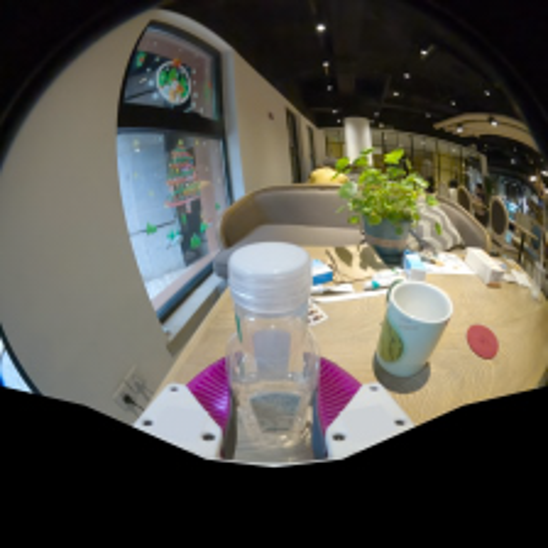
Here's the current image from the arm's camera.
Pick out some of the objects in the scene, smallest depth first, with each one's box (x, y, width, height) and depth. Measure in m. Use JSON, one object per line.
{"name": "white mug", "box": [377, 281, 76, 96], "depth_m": 0.234}
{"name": "blue and white box", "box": [404, 252, 22, 29], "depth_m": 0.383}
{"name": "green potted plant", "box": [335, 149, 103, 115], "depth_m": 0.431}
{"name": "blue and white box", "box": [311, 259, 22, 27], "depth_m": 0.431}
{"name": "gray sofa", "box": [213, 183, 276, 96], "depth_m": 1.455}

